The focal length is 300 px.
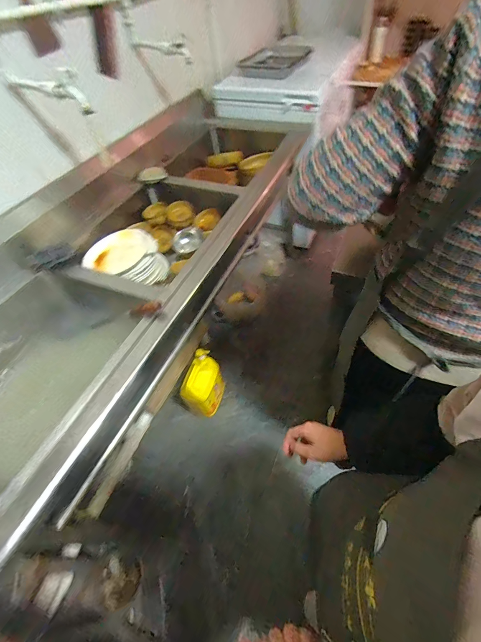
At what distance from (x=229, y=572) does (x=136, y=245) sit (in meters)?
1.221

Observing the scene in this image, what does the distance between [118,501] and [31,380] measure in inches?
22.78

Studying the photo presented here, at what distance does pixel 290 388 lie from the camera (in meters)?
1.573

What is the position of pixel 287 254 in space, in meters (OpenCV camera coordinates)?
(0.311, -0.412, 1.867)

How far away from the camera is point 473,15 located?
0.276 metres

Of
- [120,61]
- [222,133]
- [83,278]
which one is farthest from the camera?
[222,133]

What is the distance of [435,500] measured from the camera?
0.258 m

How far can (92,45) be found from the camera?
1035 millimetres

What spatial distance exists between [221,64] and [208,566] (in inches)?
85.15

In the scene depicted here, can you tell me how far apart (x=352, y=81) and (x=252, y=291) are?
5.055ft

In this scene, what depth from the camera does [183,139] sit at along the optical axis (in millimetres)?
1662

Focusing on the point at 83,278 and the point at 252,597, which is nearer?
the point at 83,278

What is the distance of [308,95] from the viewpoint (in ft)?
4.522

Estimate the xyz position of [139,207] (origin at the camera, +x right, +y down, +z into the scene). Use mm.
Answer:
(-411, -471, 1294)

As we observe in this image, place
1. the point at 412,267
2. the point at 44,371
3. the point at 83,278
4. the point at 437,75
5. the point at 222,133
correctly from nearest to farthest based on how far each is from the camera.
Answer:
the point at 437,75 < the point at 412,267 < the point at 83,278 < the point at 44,371 < the point at 222,133

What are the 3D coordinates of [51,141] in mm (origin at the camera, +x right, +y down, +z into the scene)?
(-576, -554, 983)

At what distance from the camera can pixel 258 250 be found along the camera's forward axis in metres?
1.808

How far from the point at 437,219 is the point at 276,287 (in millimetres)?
1412

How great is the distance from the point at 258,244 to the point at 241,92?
0.754m

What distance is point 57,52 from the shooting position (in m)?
0.957

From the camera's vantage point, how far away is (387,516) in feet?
0.951

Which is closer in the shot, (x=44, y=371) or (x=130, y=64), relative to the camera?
(x=44, y=371)

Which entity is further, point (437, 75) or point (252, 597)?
point (252, 597)
